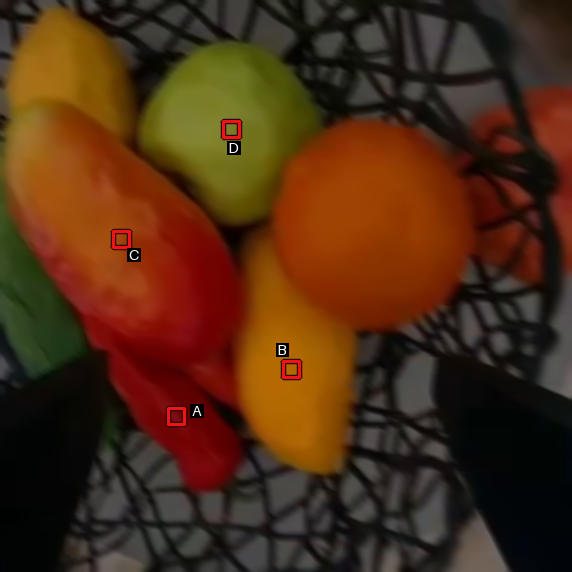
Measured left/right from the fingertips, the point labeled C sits 0.052 m left.
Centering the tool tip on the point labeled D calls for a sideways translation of 0.012 m left.
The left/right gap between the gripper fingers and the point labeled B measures 0.013 m right.
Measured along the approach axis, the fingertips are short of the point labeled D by 0.105 m.
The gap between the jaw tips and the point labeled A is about 0.138 m.
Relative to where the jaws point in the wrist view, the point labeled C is 0.009 m up.
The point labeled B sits 0.214 m from the camera.
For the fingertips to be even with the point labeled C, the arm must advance 0.086 m.
